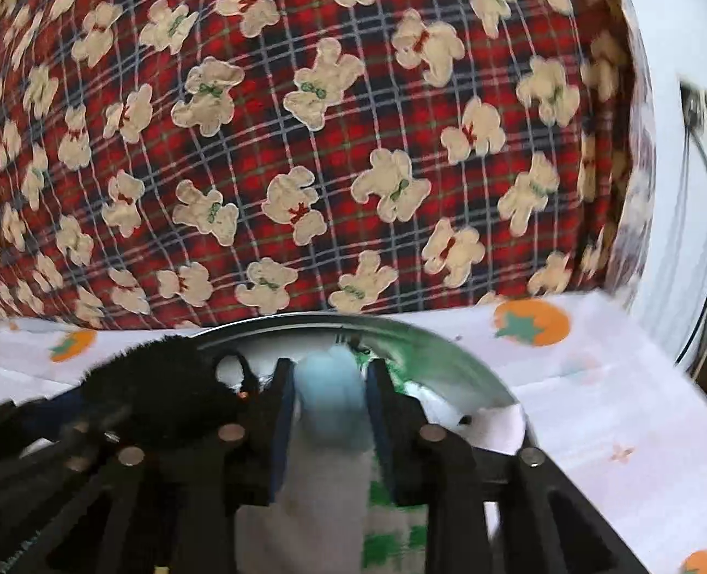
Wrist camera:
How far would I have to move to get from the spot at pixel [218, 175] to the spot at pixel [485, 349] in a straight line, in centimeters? approximately 30.6 centimeters
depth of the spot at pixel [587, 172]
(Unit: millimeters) approximately 287 millimeters
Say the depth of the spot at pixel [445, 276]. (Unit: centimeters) approximately 35.8 centimeters
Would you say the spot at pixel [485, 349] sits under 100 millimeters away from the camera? no
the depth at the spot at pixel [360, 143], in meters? approximately 0.285 meters
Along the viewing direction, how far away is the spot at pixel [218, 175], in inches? approximately 11.4 inches
